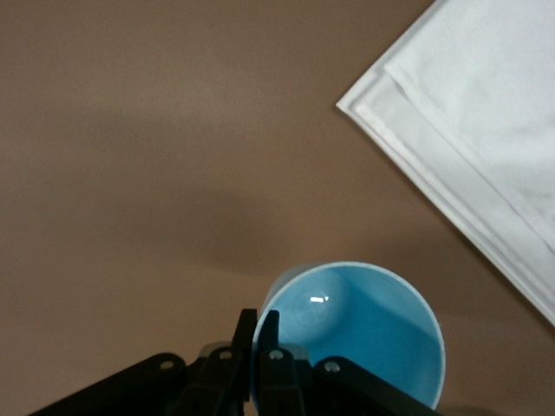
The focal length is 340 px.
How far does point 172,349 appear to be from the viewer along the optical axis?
30.9cm

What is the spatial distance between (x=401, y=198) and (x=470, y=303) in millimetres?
111

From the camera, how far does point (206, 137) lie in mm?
271

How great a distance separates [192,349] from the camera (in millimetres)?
307

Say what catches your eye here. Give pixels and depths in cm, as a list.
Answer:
- blue cup (364, 333): 18.4 cm

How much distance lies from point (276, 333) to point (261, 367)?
2.6cm

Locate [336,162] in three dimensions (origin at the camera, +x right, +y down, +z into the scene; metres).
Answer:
(0.045, -0.039, 0.269)

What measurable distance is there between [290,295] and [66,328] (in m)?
0.238

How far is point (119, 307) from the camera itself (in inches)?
11.96

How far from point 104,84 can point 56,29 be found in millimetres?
54

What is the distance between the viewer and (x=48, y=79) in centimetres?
27.0

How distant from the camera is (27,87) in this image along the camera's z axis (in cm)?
27.2

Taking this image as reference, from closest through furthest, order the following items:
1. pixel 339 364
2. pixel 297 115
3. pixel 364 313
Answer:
pixel 339 364 < pixel 364 313 < pixel 297 115

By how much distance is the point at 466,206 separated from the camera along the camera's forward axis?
0.884ft

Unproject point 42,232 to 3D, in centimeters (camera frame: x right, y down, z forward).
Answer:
(-21.1, 1.9, 29.5)

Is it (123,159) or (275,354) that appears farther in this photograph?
(123,159)

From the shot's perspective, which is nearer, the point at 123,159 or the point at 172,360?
the point at 172,360

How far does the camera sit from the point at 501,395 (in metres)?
0.301
